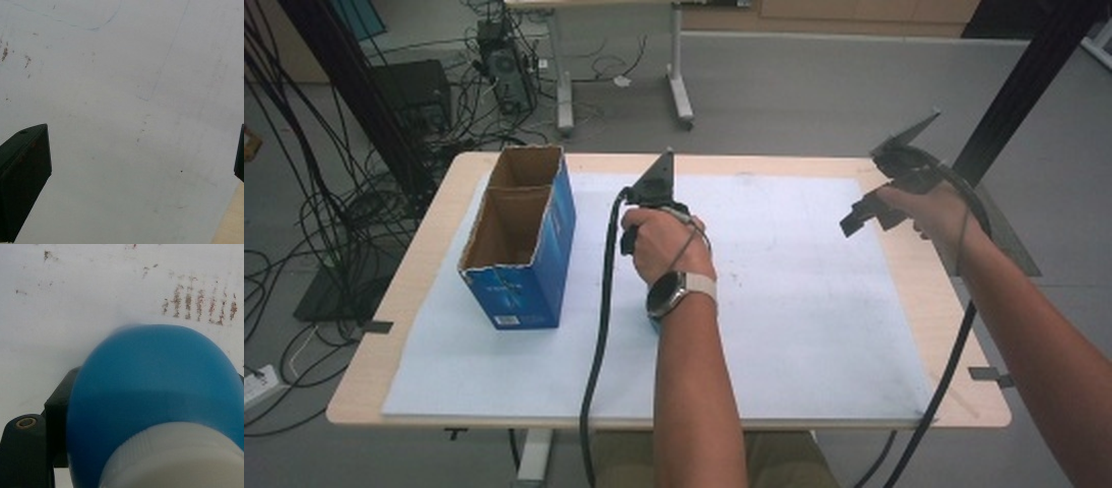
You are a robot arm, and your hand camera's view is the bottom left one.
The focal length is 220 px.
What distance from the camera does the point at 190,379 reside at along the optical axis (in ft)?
0.243

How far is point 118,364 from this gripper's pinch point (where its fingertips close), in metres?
0.038

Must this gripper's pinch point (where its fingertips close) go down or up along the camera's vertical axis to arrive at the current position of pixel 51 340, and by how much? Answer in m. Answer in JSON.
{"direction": "up", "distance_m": 0.032}

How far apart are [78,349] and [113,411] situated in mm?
152

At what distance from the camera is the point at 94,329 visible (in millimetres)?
211

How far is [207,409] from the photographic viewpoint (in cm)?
6.9

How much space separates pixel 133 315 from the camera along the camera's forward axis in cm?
20.9

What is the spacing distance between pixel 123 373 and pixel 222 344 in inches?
6.76

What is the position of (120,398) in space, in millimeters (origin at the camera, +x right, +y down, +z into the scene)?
(0, 10, 72)

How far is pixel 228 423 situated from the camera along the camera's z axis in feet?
0.228

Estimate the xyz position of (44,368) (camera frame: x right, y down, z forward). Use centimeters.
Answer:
(-7.6, 0.2, 21.7)

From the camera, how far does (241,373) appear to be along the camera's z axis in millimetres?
220

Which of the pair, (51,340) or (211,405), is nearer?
(211,405)

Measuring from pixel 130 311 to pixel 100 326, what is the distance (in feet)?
0.106

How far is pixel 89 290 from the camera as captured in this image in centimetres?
20.5

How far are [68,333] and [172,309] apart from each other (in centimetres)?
10.1

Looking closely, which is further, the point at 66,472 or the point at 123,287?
the point at 66,472

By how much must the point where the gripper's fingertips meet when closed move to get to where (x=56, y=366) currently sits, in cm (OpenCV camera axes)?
(-7.7, -0.7, 10.4)

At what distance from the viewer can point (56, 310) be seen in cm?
20.8

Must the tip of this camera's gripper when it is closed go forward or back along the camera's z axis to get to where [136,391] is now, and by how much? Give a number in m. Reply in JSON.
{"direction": "back", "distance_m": 0.041}

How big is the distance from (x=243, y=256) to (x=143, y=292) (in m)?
0.099

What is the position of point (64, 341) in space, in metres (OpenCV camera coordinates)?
(-0.055, -0.024, 0.213)

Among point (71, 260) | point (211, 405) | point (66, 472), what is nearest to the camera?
point (211, 405)

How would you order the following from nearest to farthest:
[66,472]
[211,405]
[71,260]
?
[211,405], [71,260], [66,472]

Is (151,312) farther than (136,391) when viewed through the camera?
Yes

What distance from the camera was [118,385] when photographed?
74mm

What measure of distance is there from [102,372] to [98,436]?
22mm
